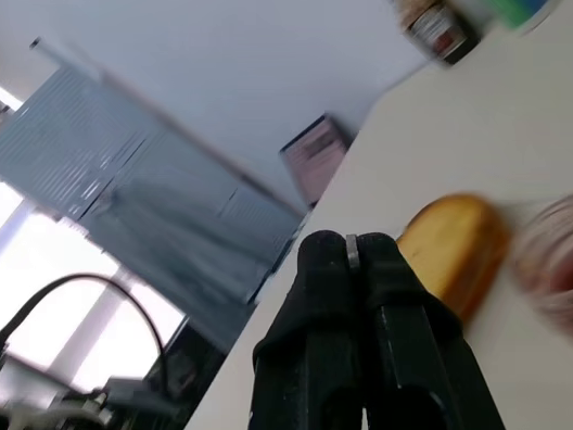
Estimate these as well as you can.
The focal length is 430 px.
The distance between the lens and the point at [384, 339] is 6.2 cm.
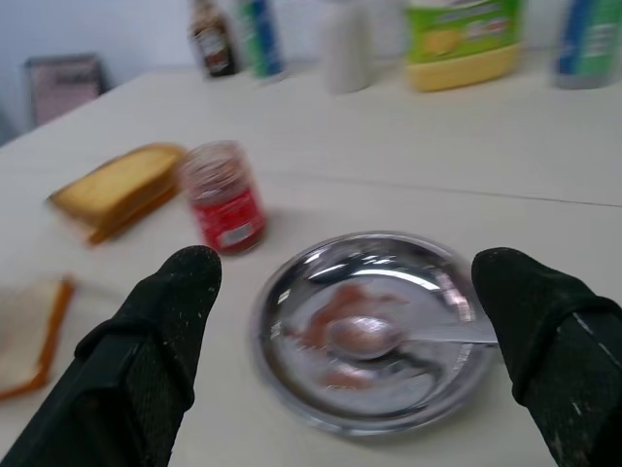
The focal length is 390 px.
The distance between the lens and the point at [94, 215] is 37.1 cm.
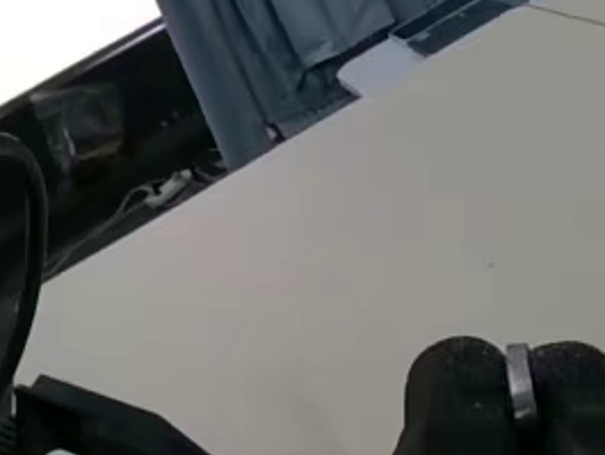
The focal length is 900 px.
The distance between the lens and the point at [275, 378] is 37.3 cm.
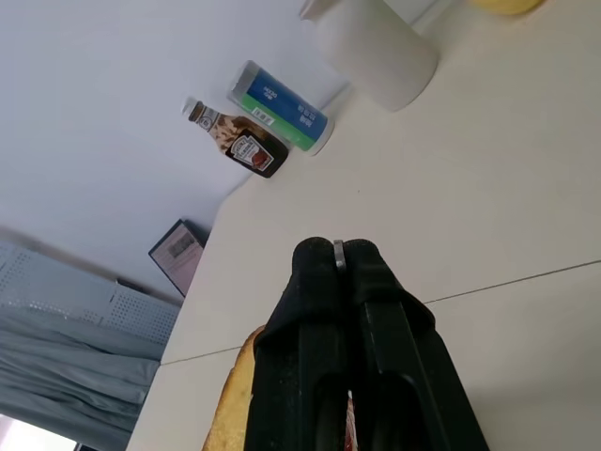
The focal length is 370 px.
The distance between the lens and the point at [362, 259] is 8.3 cm.
